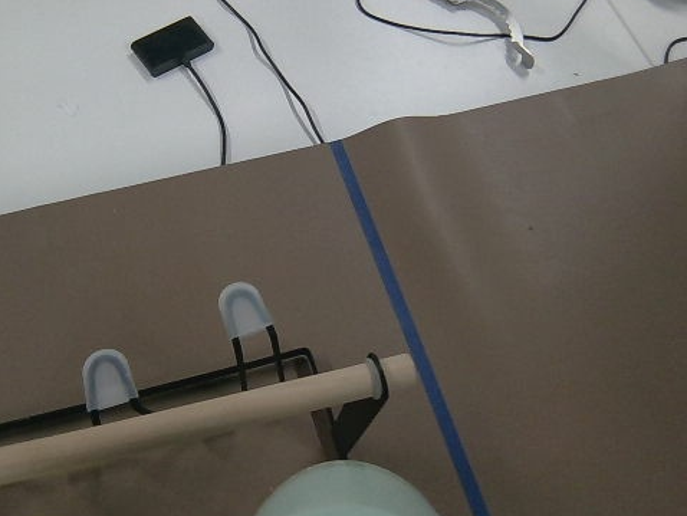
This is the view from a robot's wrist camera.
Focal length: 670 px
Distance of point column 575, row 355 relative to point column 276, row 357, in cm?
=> 21.0 cm
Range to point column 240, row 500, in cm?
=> 40.9 cm
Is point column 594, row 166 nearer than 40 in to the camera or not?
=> yes
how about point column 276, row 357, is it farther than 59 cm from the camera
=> no
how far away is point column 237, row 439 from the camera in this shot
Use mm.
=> 425 mm
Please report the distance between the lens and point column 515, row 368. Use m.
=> 0.470 m
